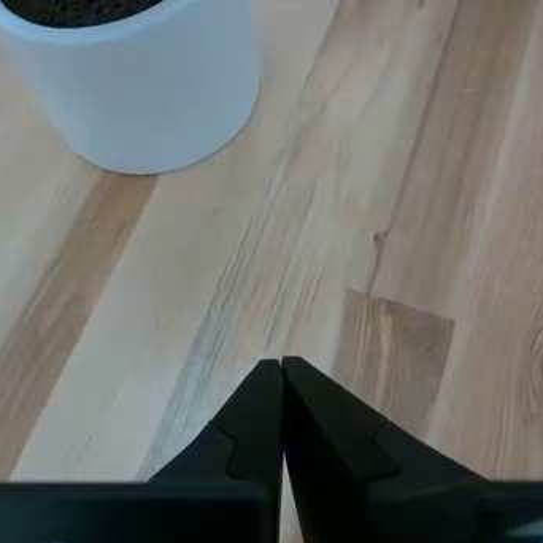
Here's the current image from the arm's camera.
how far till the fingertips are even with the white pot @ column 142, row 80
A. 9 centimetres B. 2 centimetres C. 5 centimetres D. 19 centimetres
A. 9 centimetres

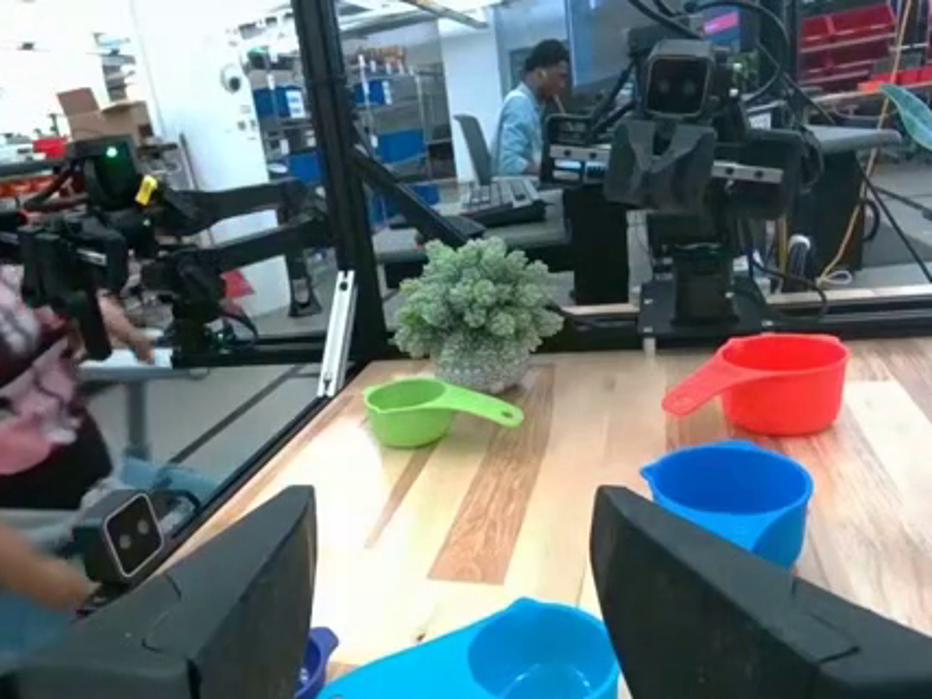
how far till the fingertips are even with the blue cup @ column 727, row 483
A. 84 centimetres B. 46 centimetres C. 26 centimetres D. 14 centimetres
C. 26 centimetres

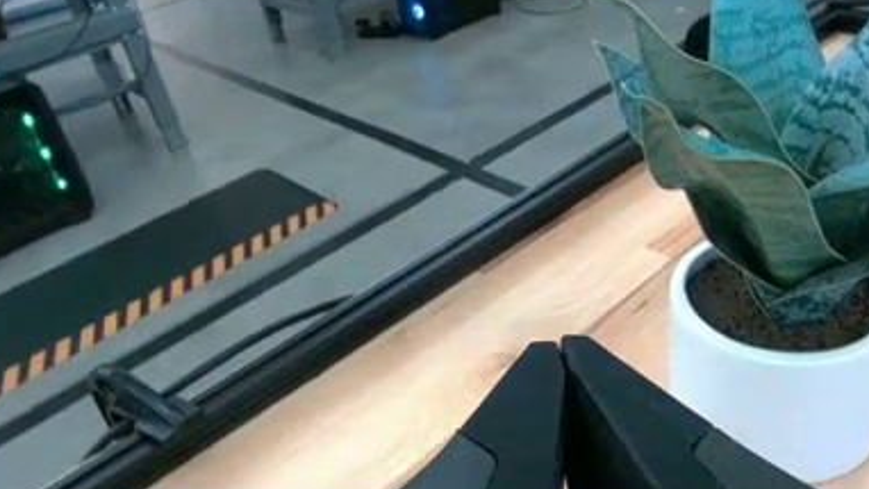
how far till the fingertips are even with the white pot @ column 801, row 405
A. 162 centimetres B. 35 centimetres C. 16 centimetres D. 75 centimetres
C. 16 centimetres

